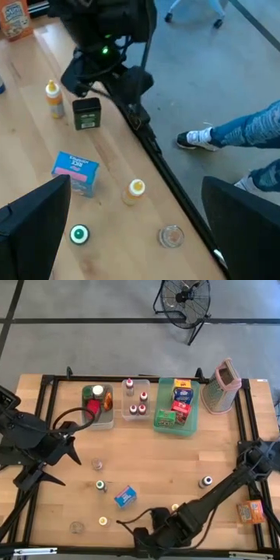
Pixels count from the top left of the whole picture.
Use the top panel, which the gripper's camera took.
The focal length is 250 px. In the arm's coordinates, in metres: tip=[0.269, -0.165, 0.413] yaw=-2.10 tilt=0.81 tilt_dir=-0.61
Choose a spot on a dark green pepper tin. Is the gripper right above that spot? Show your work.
Dark green pepper tin: at (87, 113)
Spot straight below the gripper: (99, 249)
Offset right in the image ≈ -0.035 m
Offset up in the image ≈ 0.255 m
Image right, in the arm's axes = (cos(yaw), sin(yaw)) = (cos(-2.10), sin(-2.10)) = (-0.505, -0.863)
Image up, in the arm's axes = (-sin(yaw), cos(yaw)) = (0.863, -0.505)
Move = offset right × image right + offset up × image up = -0.035 × (-0.505, -0.863) + 0.255 × (0.863, -0.505) = (0.238, -0.099) m
Target = tip + move = (0.269, -0.165) + (0.238, -0.099) = (0.507, -0.264) m
Length of the move = √(0.238² + (-0.099)²) = 0.258 m
Lined up (within 0.02 m)? 0.258 ≥ 0.02, so no
